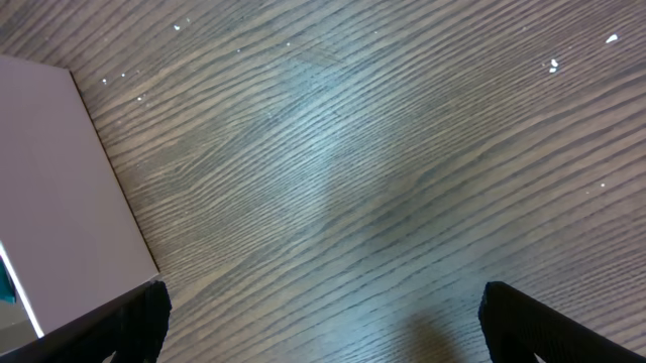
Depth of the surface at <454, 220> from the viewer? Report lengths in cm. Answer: 24 centimeters.
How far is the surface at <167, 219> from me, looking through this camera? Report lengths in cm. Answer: 27 centimeters.
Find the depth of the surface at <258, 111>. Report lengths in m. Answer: 0.25 meters.
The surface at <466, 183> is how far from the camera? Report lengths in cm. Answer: 24 centimeters.
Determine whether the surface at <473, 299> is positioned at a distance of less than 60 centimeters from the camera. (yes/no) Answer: Yes.
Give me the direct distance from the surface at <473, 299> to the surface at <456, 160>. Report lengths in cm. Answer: 11 centimeters.
